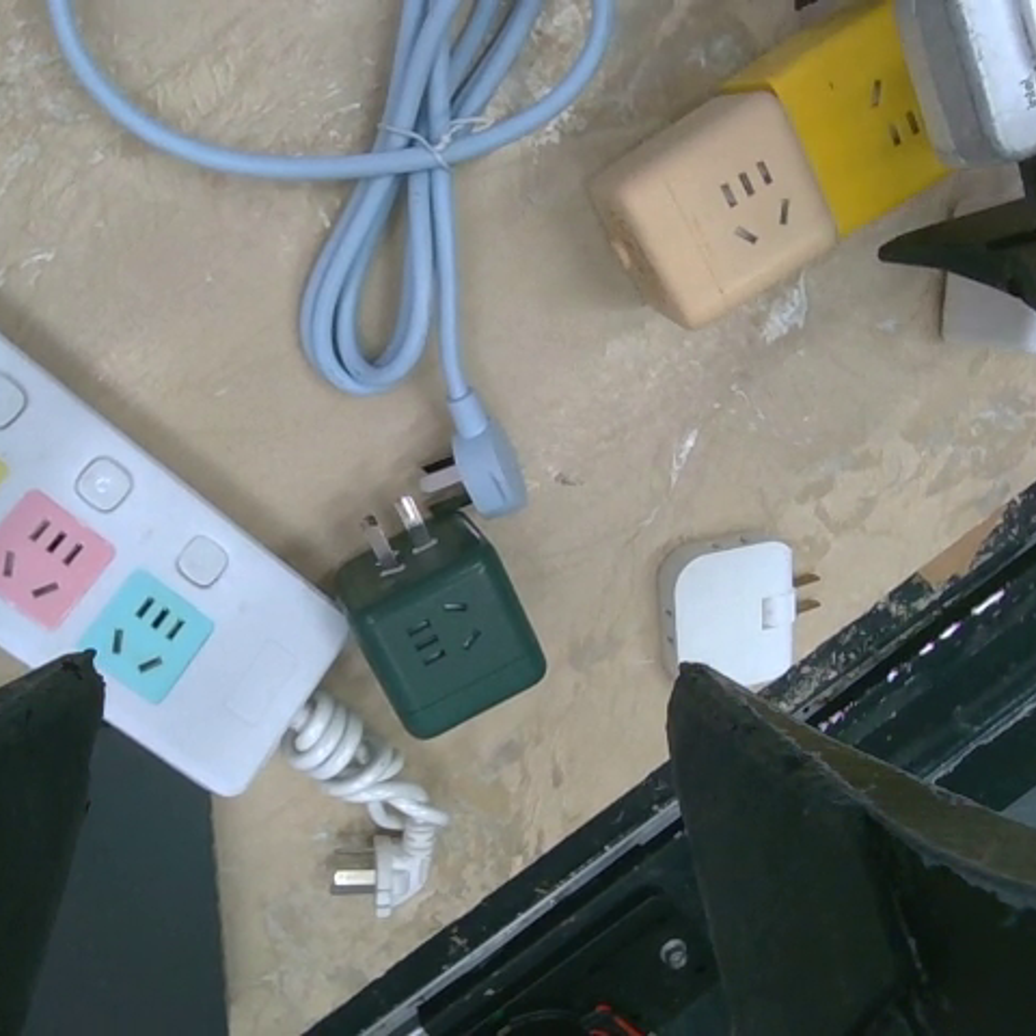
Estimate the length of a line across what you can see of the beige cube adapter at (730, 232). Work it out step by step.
Real size ≈ 5.9 cm
Edge pixels: (669, 131), (764, 288)
Apparent size = √((764 − 669)² + (288 − 131)²) = 184 px
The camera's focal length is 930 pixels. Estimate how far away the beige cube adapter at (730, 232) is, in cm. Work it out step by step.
Depth = focal length × real size ÷ apparent size = 930 × 5.9 ÷ 184 = 29.8 cm
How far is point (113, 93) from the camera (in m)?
0.286
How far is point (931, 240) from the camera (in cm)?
31.5
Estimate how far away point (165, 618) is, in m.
0.312
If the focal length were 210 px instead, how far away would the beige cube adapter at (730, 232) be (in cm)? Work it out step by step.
Depth = focal length × real size ÷ apparent size = 210 × 5.9 ÷ 184 = 6.7 cm
